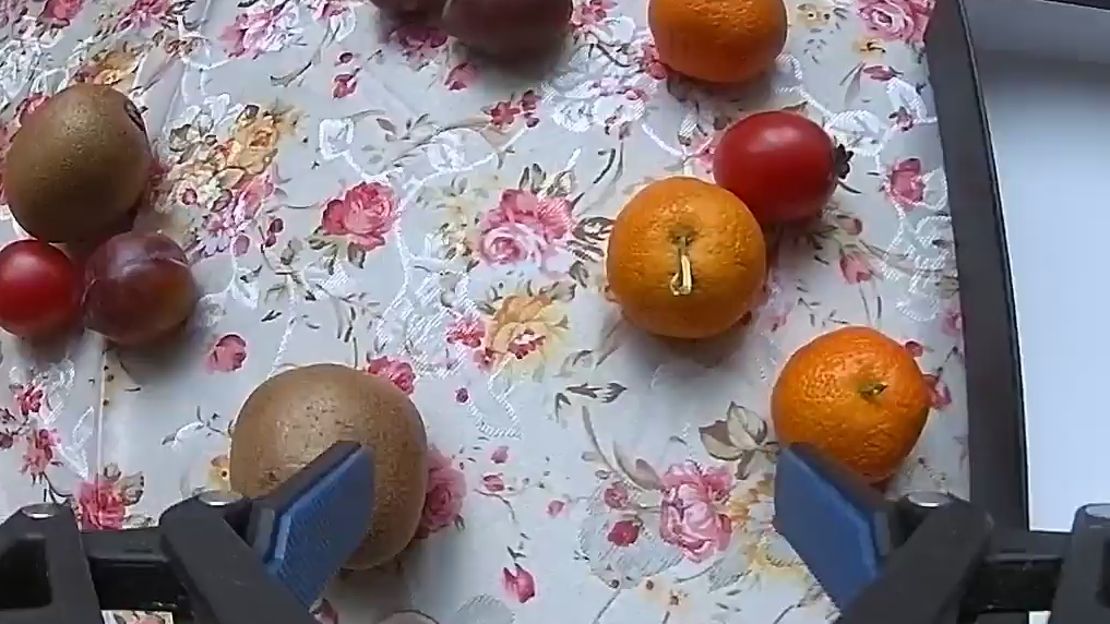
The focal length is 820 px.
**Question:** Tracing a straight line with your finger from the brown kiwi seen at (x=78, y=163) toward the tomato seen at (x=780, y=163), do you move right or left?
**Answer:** right

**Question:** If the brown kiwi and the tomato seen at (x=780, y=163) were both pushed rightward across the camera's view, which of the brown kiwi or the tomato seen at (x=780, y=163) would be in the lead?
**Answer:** the tomato

